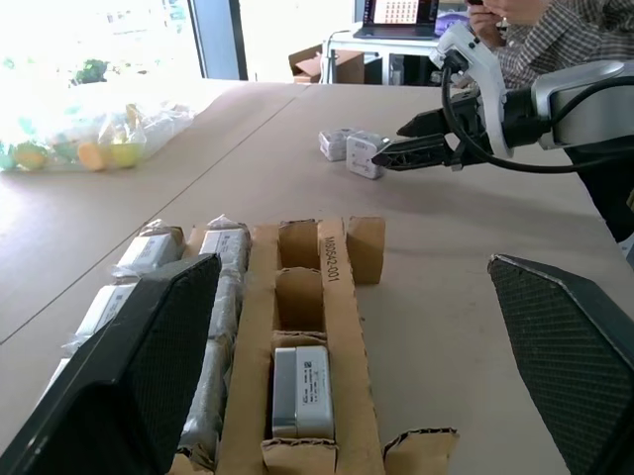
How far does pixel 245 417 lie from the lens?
0.502 feet

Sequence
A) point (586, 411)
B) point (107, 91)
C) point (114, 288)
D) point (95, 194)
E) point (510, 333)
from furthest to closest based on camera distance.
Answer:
point (107, 91) > point (95, 194) > point (114, 288) > point (510, 333) > point (586, 411)

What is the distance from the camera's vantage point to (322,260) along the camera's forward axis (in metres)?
0.23

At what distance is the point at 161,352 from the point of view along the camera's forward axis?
0.07m

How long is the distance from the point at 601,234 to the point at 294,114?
0.43 meters

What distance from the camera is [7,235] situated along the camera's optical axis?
12.99 inches

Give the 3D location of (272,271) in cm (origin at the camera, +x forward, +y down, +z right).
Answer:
(22.2, 1.8, -2.5)

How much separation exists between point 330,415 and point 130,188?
34.4 cm

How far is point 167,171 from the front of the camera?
0.43m

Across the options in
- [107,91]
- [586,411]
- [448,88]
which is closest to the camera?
[586,411]

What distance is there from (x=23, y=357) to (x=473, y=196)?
1.182 ft

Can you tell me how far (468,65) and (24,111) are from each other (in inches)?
18.44

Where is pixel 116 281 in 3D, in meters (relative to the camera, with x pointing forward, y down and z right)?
(0.204, 0.022, -0.106)

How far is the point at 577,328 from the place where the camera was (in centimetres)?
6.7

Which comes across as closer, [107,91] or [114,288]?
[114,288]

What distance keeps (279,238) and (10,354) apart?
170mm

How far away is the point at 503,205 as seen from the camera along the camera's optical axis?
347 mm

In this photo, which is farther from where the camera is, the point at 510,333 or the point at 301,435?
the point at 301,435

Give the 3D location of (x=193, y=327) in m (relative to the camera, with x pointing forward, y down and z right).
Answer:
(0.081, 0.018, -0.026)

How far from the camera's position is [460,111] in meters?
0.32

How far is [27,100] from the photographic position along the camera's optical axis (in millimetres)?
463

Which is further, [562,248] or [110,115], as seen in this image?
[110,115]

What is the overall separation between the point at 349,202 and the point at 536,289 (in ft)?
0.94
